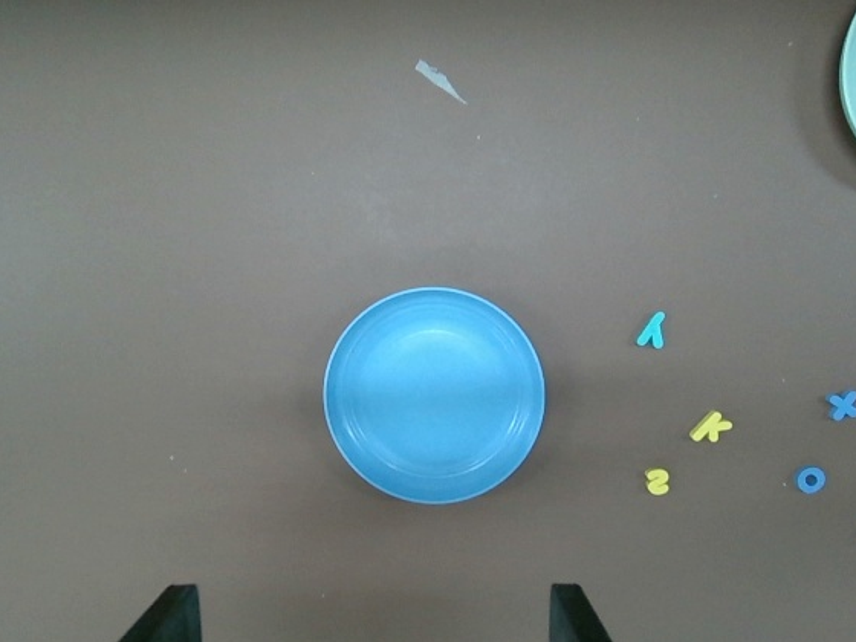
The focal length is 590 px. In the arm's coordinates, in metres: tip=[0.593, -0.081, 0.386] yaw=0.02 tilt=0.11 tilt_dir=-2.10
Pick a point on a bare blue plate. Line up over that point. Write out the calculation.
Bare blue plate: pixel (434, 393)
Spot straight below the gripper: (428, 363)
Error right in the image: about 0.005 m
Error up in the image: about -0.028 m
Image right, in the arm's axes = (cos(yaw), sin(yaw)) = (cos(0.02), sin(0.02)) = (1.000, 0.020)
Image up, in the arm's axes = (-sin(yaw), cos(yaw)) = (-0.020, 1.000)
Move = error right * image right + error up * image up = 0.005 * (1.000, 0.020) + (-0.028) * (-0.020, 1.000) = (0.006, -0.028) m
Goal = tip + move = (0.593, -0.081) + (0.006, -0.028) = (0.599, -0.109) m
Length of the move = sqrt(0.006^2 + (-0.028)^2) = 0.029 m
Lined up already (within 0.02 m)? 0.029 >= 0.02, so no
